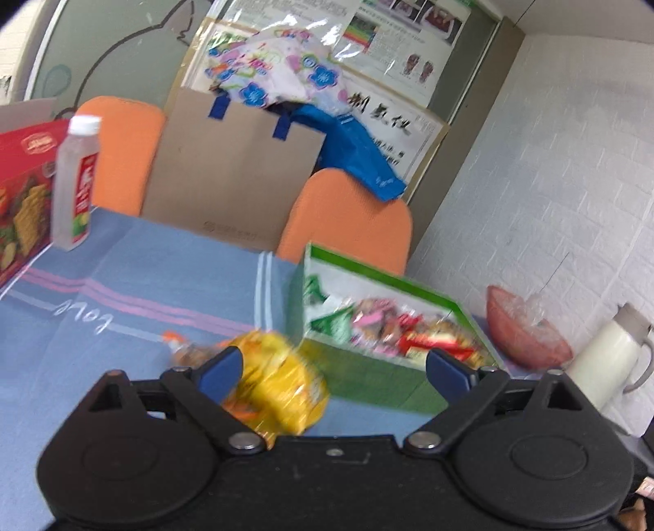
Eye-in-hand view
Let me know the depth of the spot at (491,166).
[A] 359mm [B] 1471mm [C] 575mm [D] 919mm

D

Let me know the depth of the spot at (157,66).
[A] 674mm [B] 1167mm [C] 3497mm [D] 2020mm

A

Let me know the depth of the spot at (253,401).
[A] 205mm [B] 436mm

A

